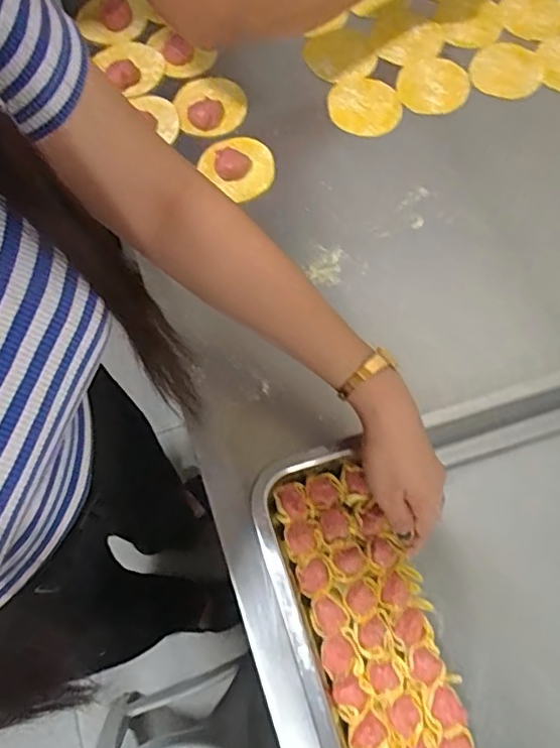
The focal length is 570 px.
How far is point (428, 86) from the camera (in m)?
0.661
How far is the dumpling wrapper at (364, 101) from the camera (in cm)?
65.6
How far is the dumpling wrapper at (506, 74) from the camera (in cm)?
67.0
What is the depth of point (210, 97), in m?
0.656
